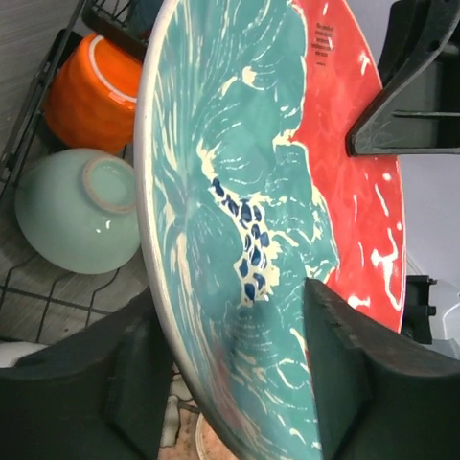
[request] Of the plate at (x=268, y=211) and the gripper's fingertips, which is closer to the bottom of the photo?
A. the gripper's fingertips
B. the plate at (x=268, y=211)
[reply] A.
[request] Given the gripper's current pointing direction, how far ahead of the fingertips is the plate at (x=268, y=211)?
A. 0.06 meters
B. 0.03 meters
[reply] B.
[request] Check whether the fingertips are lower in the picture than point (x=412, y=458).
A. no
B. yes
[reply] A.
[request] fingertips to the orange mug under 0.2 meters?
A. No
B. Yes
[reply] A.
